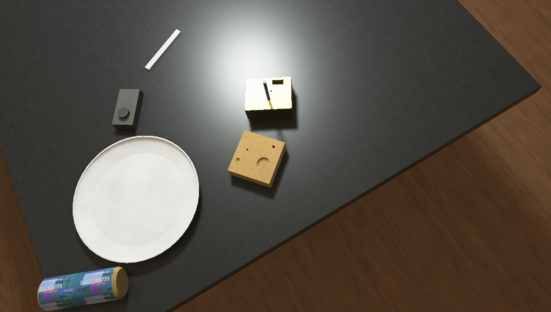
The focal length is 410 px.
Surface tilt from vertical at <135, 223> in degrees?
90°
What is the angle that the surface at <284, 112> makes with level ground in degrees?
90°
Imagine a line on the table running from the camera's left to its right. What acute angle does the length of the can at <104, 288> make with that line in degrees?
8°
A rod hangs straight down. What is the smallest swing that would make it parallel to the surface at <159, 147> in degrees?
69°
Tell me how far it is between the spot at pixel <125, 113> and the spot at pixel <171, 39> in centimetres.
19.7cm
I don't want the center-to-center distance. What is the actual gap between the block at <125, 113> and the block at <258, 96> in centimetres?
21.7cm
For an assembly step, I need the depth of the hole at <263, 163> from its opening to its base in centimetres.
0.4cm
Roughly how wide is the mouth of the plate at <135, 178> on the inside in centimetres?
23.2cm
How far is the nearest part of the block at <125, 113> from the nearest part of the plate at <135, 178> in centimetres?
2.5cm
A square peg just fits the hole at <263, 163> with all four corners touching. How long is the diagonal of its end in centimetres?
2.4cm
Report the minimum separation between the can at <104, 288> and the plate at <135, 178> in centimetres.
0.8cm
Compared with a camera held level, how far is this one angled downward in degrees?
69°
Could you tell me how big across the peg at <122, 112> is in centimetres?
2.1cm
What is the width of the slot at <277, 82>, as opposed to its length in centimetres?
1.1cm
